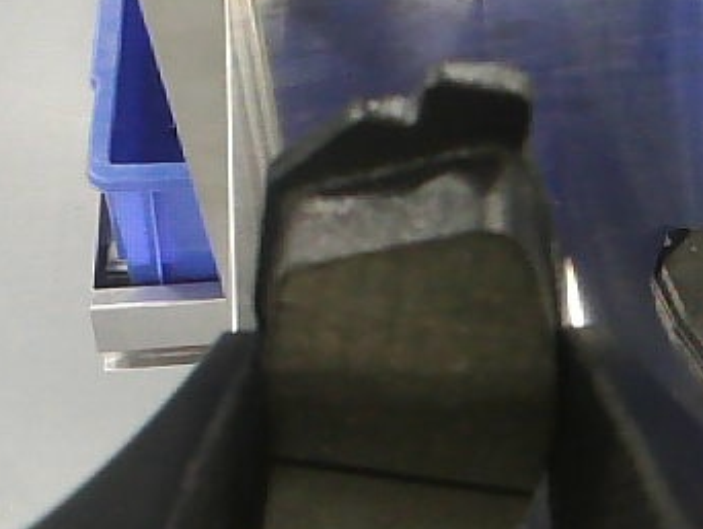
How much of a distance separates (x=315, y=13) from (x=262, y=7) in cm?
2.7

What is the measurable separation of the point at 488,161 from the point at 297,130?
13.35 inches

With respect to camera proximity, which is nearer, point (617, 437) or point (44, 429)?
point (617, 437)

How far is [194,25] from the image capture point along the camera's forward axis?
0.60 m

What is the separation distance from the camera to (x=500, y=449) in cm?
11.7

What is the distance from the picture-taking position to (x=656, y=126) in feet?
1.39

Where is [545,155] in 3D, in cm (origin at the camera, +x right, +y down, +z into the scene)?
(8.0, -4.5, 41.7)

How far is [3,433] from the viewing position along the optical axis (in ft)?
4.08

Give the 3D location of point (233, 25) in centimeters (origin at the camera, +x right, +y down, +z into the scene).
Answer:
(-5.8, -11.5, 48.8)

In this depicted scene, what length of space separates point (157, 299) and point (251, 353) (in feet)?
2.64

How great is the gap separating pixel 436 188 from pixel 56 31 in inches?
65.69

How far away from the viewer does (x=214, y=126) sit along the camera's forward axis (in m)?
0.67

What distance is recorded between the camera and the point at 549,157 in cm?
41.6

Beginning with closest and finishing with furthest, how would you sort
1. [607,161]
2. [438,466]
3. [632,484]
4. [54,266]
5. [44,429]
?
1. [632,484]
2. [438,466]
3. [607,161]
4. [44,429]
5. [54,266]

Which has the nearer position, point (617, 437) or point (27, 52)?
point (617, 437)

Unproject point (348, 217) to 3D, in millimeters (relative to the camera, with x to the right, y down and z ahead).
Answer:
(0, -5, 107)

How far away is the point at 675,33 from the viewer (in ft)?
1.51

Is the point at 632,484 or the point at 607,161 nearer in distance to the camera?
the point at 632,484

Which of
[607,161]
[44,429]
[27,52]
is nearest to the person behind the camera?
[607,161]

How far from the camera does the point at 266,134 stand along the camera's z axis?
44.3cm

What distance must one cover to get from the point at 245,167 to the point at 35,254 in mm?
1030

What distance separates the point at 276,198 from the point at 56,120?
1.50 meters

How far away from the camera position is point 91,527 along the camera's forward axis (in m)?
0.08
